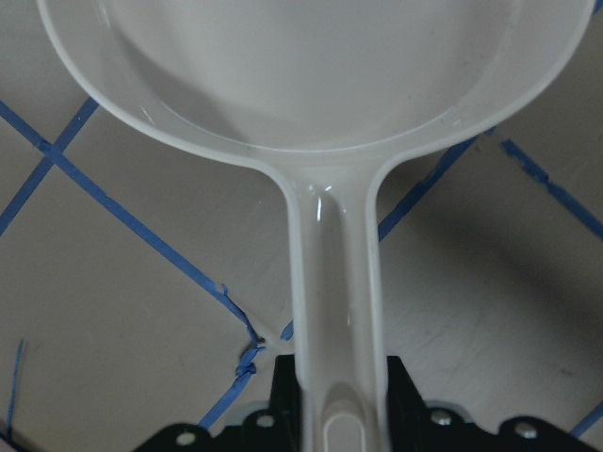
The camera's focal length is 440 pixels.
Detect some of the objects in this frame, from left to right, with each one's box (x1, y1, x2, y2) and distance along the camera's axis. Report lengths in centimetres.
blue tape: [6, 340, 24, 442]; 38.2 cm
blue tape: [199, 347, 266, 429]; 37.0 cm
blue tape: [280, 321, 294, 341]; 36.6 cm
blue tape: [378, 137, 478, 241]; 34.0 cm

